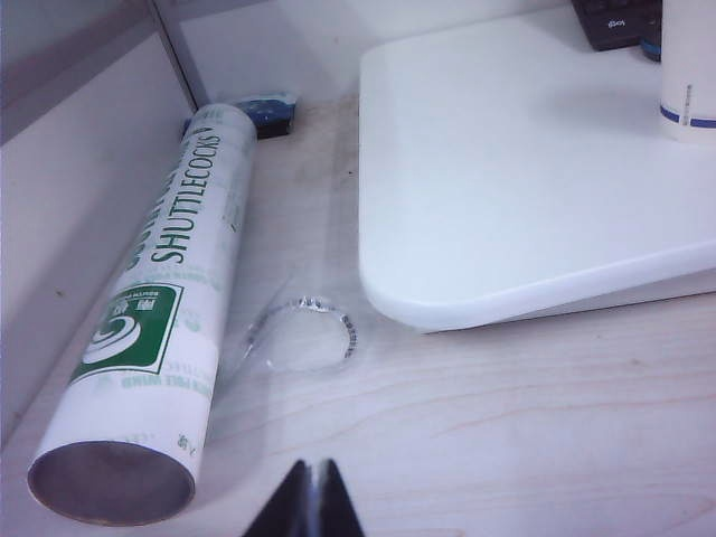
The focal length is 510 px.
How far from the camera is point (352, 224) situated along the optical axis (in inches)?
15.88

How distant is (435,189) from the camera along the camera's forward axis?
307 mm

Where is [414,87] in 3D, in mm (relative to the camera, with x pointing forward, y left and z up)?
(440, -41, 157)

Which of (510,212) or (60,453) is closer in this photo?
(60,453)

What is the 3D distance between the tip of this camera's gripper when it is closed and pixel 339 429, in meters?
0.169

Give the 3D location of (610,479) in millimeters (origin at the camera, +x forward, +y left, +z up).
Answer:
(213, -101, -87)

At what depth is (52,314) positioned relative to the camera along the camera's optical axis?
13.54 inches

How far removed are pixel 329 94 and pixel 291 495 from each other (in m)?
0.618

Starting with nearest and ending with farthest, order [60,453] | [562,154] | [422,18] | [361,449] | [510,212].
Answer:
[60,453] → [361,449] → [510,212] → [562,154] → [422,18]

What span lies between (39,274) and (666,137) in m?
0.406

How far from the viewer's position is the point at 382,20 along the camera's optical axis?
1.944 feet

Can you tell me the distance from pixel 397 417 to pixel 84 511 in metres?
0.145

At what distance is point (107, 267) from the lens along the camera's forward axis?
1.360 ft

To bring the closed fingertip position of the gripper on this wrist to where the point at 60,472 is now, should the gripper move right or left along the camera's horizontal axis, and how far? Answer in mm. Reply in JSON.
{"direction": "left", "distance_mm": 116}

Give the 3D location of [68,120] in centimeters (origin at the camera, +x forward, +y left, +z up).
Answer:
(40.0, 23.4, 11.7)

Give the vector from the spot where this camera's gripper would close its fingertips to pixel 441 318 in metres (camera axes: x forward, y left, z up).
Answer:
(0.140, -0.043, 0.015)

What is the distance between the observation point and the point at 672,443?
219 mm

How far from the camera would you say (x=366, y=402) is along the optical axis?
0.878 feet

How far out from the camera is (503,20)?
0.543 meters

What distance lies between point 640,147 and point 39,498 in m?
0.349

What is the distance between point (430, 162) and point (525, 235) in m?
0.100

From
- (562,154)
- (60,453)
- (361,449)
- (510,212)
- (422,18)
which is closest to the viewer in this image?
(60,453)

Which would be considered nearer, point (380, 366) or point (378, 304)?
point (378, 304)

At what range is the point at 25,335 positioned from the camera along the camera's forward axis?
0.320 meters

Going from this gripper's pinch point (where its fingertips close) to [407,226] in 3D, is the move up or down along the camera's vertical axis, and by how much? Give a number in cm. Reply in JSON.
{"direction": "up", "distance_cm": 6.2}

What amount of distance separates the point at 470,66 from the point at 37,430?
42.6cm

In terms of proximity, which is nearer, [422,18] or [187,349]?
[187,349]
